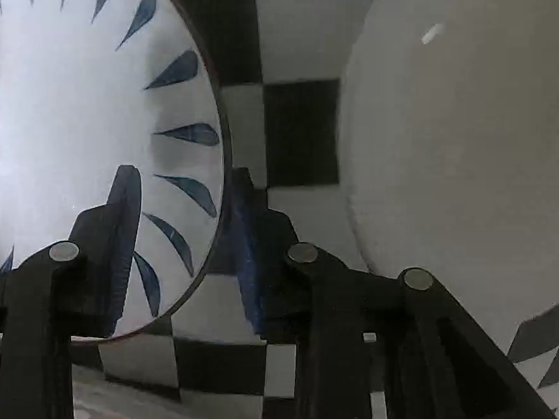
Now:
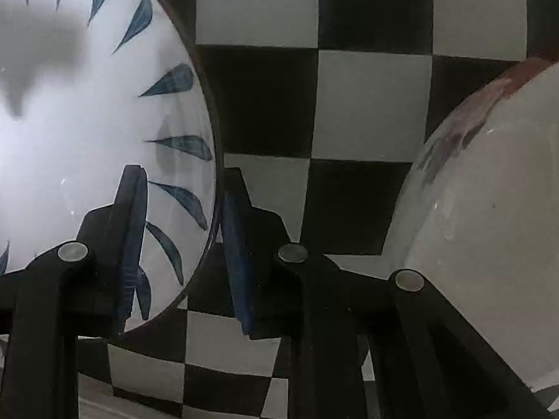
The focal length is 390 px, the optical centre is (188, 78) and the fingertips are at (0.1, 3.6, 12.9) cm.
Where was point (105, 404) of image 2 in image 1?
[103, 388]
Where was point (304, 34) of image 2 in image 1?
out of view
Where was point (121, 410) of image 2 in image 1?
[119, 394]
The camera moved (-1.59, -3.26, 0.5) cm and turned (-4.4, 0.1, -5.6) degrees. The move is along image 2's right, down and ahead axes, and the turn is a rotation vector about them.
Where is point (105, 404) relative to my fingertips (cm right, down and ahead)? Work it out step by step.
Same point in image 1: (103, 388)
Lens distortion: too large to triangulate
Estimated depth ~ 16.3 cm
Right of the camera ~ -4.8 cm
Down from the camera ~ 18.9 cm
Offset = (right, down, depth) - fingertips = (-4.8, 18.9, 16.3) - (0.1, 3.6, 12.9) = (-4.9, 15.3, 3.4) cm
Is that point where the fingertips would close? no
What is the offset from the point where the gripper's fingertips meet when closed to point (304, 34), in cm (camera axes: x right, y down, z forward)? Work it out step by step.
Same point in image 1: out of view, so can't triangulate
Estimated depth ~ 12.1 cm
Right of the camera = (x - centre x) * depth / focal length = (304 - 188) * 12.1 / 390 = 3.6 cm
Down from the camera = (y - centre y) * depth / focal length = (34 - 78) * 12.1 / 390 = -1.4 cm
Offset = (right, down, depth) - fingertips = (3.6, -1.4, 12.1) - (0.1, 3.6, 12.9) = (3.5, -5.0, -0.8) cm
Is that point where the fingertips would close? no
